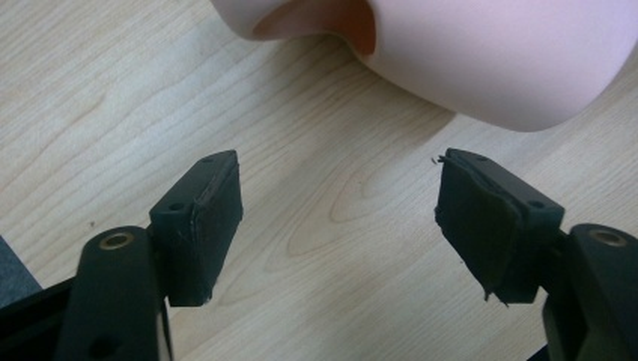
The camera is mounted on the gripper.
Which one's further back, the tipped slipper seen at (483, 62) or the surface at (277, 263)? surface at (277, 263)
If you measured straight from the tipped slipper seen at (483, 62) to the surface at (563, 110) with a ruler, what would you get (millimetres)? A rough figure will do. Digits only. 36
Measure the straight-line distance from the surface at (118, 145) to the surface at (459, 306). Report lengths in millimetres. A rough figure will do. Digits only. 207
